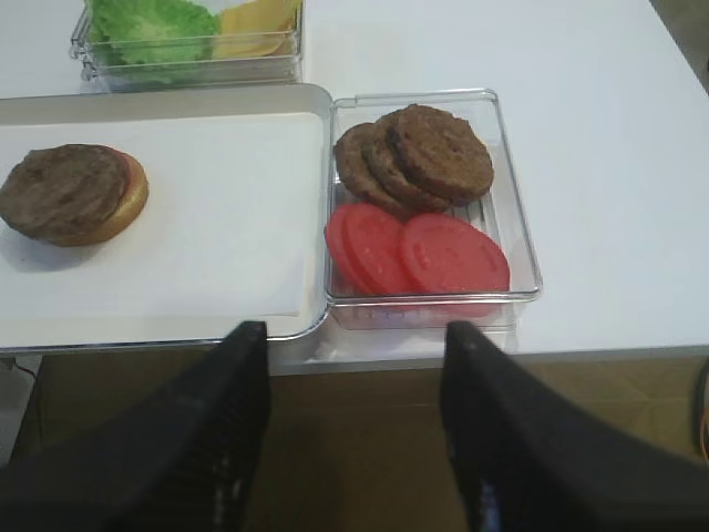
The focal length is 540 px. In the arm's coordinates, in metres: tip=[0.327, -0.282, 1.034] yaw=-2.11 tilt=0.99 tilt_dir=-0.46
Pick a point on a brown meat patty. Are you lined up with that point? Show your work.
Brown meat patty: pixel (64, 188)
Going straight down, the gripper lands at: (397, 520)
Offset right in the image ≈ -0.235 m
Offset up in the image ≈ 0.218 m
Image right, in the arm's axes = (cos(yaw), sin(yaw)) = (cos(-2.11), sin(-2.11)) = (-0.513, -0.858)
Image up, in the arm's axes = (-sin(yaw), cos(yaw)) = (0.858, -0.513)
Move = offset right · image right + offset up · image up = -0.235 · (-0.513, -0.858) + 0.218 · (0.858, -0.513) = (0.308, 0.090) m
Goal = tip + move = (0.327, -0.282) + (0.308, 0.090) = (0.635, -0.192) m
Length of the move = √(0.308² + 0.090²) = 0.321 m
Lined up (within 0.02 m)? 0.321 ≥ 0.02, so no
